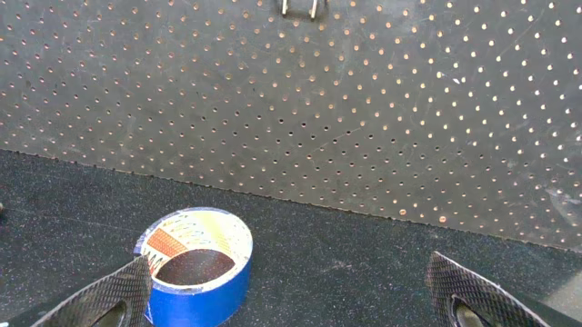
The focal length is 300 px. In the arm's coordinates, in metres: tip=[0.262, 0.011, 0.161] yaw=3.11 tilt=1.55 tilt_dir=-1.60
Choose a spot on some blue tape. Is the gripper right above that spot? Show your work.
Blue tape: at (188, 307)
Spot straight below the gripper: below the image
Offset right in the image ≈ -0.053 m
Offset up in the image ≈ 0.054 m
Image right, in the arm's axes = (cos(yaw), sin(yaw)) = (cos(3.11), sin(3.11)) = (-1.000, 0.032)
Image up, in the arm's axes = (-sin(yaw), cos(yaw)) = (-0.032, -1.000)
Move = offset right × image right + offset up × image up = -0.053 × (-1.000, 0.032) + 0.054 × (-0.032, -1.000) = (0.051, -0.056) m
New position = tip + move = (0.262, 0.011) + (0.051, -0.056) = (0.313, -0.045) m
Length of the move = √(0.051² + (-0.056)²) = 0.076 m
Lined up (within 0.02 m)? 0.076 ≥ 0.02, so no
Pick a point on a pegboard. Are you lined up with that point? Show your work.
Pegboard: at (388, 108)
Spot straight below the gripper: below the image
Offset right in the image ≈ 0.103 m
Offset up in the image ≈ 0.236 m
Image right, in the arm's axes = (cos(yaw), sin(yaw)) = (cos(3.11), sin(3.11)) = (-1.000, 0.032)
Image up, in the arm's axes = (-sin(yaw), cos(yaw)) = (-0.032, -1.000)
Move = offset right × image right + offset up × image up = 0.103 × (-1.000, 0.032) + 0.236 × (-0.032, -1.000) = (-0.111, -0.233) m
New position = tip + move = (0.262, 0.011) + (-0.111, -0.233) = (0.151, -0.222) m
Length of the move = √((-0.111)² + (-0.233)²) = 0.258 m
Lined up (within 0.02 m)? 0.258 ≥ 0.02, so no
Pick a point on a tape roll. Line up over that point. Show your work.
Tape roll: at (195, 244)
Spot straight below the gripper: below the image
Offset right in the image ≈ -0.072 m
Offset up in the image ≈ 0.135 m
Image right, in the arm's axes = (cos(yaw), sin(yaw)) = (cos(3.11), sin(3.11)) = (-1.000, 0.032)
Image up, in the arm's axes = (-sin(yaw), cos(yaw)) = (-0.032, -1.000)
Move = offset right × image right + offset up × image up = -0.072 × (-1.000, 0.032) + 0.135 × (-0.032, -1.000) = (0.068, -0.137) m
New position = tip + move = (0.262, 0.011) + (0.068, -0.137) = (0.330, -0.126) m
Length of the move = √(0.068² + (-0.137)²) = 0.153 m
Lined up before moving (within 0.02 m)? 0.153 ≥ 0.02, so no
